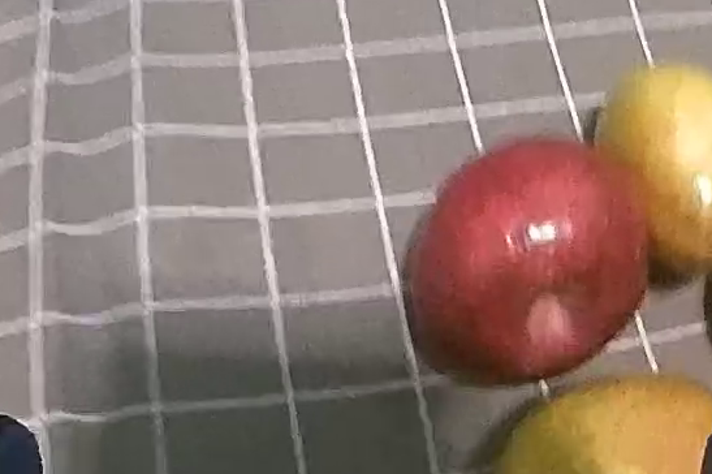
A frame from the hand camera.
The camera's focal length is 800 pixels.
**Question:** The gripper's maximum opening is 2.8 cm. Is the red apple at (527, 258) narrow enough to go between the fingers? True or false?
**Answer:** False

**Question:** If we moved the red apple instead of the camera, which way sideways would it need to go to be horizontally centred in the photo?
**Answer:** left

